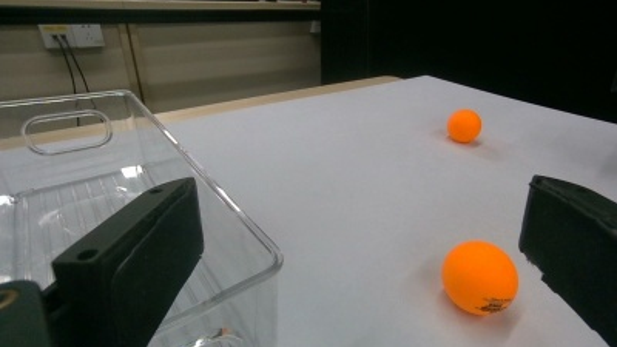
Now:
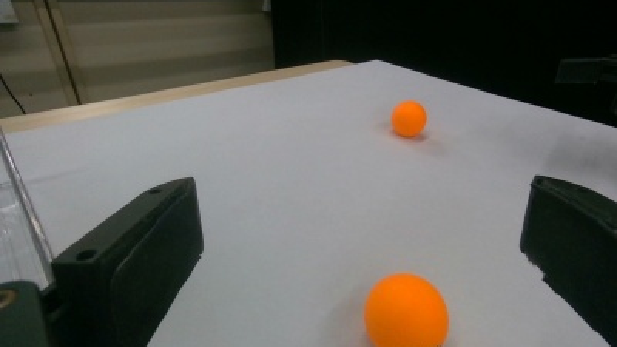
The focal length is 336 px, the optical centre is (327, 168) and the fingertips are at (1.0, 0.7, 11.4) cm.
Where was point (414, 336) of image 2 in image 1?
[489, 288]
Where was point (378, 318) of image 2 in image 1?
[455, 276]
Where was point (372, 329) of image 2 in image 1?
[449, 286]
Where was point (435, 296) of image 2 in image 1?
[506, 259]
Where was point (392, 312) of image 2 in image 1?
[469, 269]
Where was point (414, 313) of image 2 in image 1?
[488, 270]
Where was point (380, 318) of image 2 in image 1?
[456, 276]
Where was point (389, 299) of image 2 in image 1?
[465, 259]
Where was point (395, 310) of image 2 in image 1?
[471, 268]
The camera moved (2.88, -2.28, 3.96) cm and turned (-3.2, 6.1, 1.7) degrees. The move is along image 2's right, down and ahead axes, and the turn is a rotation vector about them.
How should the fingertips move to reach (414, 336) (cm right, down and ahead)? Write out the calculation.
Same point in image 1: (489, 288)
Lens distortion: small
Corrected for the turn = (489, 288) rotated by (3.2, -6.1, -1.7) degrees = (448, 259)
Parallax in y = 259 − 336 = -77 px
Pixels from centre = 259 − 168 = 91 px
Depth = (focal length × move down − pixels from centre × move ahead) ÷ parallax = (336 × (-2.28) − 91 × 3.96) ÷ (-77) = (-766.08 − 360.36) ÷ (-77) = -1126.44 ÷ (-77) = 14.6 cm
Right of the camera = (x − centre x) × depth ÷ focal length = (414 − 327) × 14.6 ÷ 336 = 3.8 cm
Down from the camera = (y − centre y) × depth ÷ focal length = (336 − 168) × 14.6 ÷ 336 = 7.3 cm
Offset = (right, down, depth) − fingertips = (3.8, 7.3, 14.6) − (1.0, 0.7, 11.4) = (2.8, 6.6, 3.2) cm
Would closing now pinch that exact spot? no
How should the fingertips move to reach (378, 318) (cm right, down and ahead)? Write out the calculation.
Same point in image 1: (455, 276)
Lens distortion: small
Corrected for the turn = (455, 276) rotated by (3.2, -6.1, -1.7) degrees = (417, 249)
Parallax in y = 249 − 318 = -69 px
Pixels from centre = 249 − 168 = 81 px
Depth = (focal length × move down − pixels from centre × move ahead) ÷ parallax = (336 × (-2.28) − 81 × 3.96) ÷ (-69) = (-766.08 − 320.76) ÷ (-69) = -1086.84 ÷ (-69) = 15.8 cm
Right of the camera = (x − centre x) × depth ÷ focal length = (378 − 327) × 15.8 ÷ 336 = 2.4 cm
Down from the camera = (y − centre y) × depth ÷ focal length = (318 − 168) × 15.8 ÷ 336 = 7.1 cm
Offset = (right, down, depth) − fingertips = (2.4, 7.1, 15.8) − (1.0, 0.7, 11.4) = (1.4, 6.4, 4.4) cm
Would closing now pinch that exact spot? no
